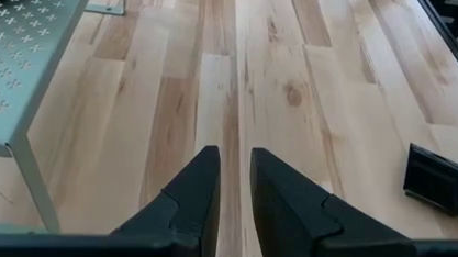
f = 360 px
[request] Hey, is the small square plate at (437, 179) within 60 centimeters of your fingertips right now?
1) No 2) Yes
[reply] 2) Yes
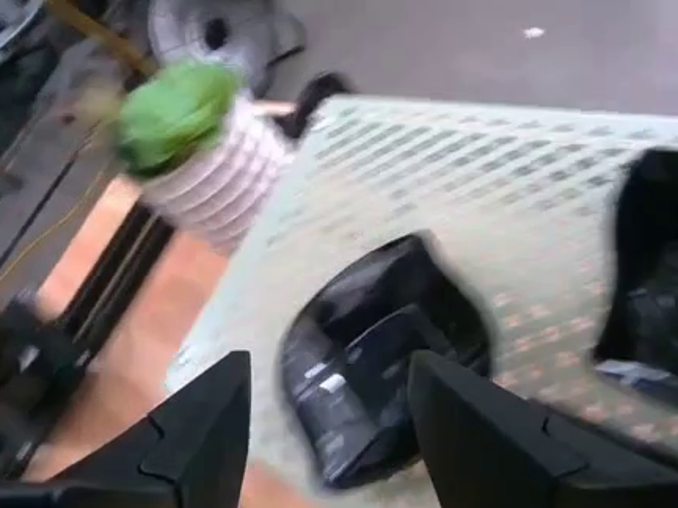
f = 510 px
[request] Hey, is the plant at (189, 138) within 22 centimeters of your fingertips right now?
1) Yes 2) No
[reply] 2) No
